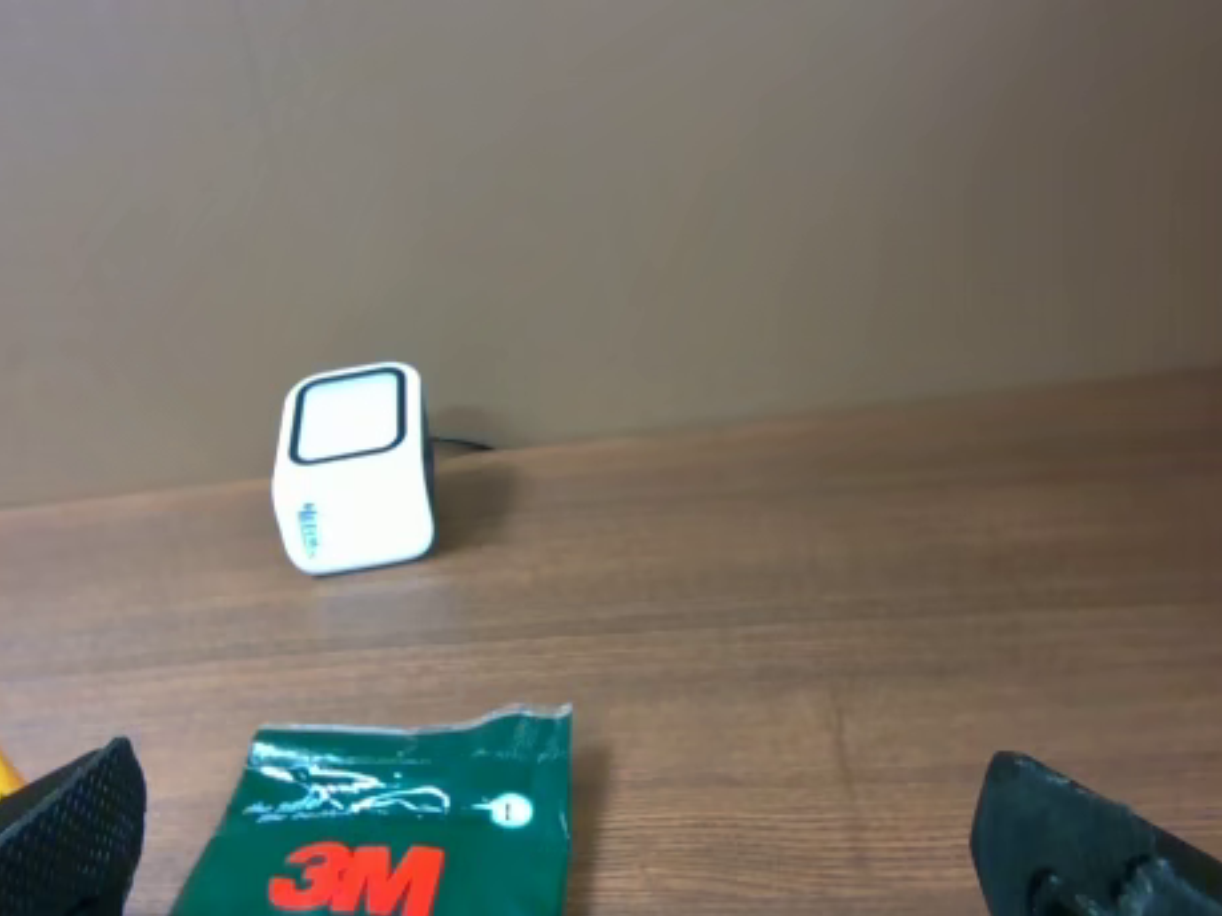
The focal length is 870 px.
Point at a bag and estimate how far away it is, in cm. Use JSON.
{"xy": [392, 840], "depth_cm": 30.8}
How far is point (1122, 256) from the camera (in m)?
0.56
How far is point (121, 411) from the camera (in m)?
0.66
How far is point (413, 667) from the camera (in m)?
0.43
